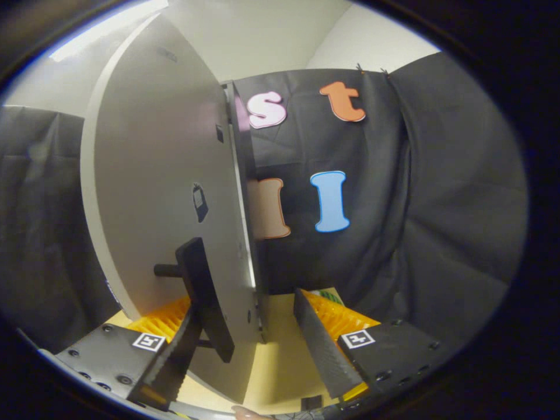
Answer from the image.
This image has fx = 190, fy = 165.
whats closer to the camera the spot at (269, 334) or the spot at (383, 293)
A: the spot at (269, 334)
B: the spot at (383, 293)
A: the spot at (269, 334)
how far is it the spot at (402, 217) to the spot at (249, 105)
A: 59.9 in
B: 36.6 in
B: 36.6 in
What's the distance from my viewpoint to the spot at (255, 258)?
A: 16.6 in
B: 10.2 in
C: 27.3 in
D: 44.6 in
A: 16.6 in
Report the point-to-point distance between the spot at (269, 334) and the spot at (255, 258).
A: 11.3 in
B: 17.1 in
B: 17.1 in
Say which is nearer to the lens: the spot at (249, 105) or the spot at (279, 275).
A: the spot at (279, 275)
B: the spot at (249, 105)
B: the spot at (249, 105)
Estimate the distance from the camera to the spot at (402, 217).
A: 15.7 in
B: 22.0 in
C: 30.8 in
C: 30.8 in
Quick one: depth of the spot at (398, 220)?
A: 131.0 in
B: 15.1 in
C: 63.8 in
D: 31.1 in
D: 31.1 in
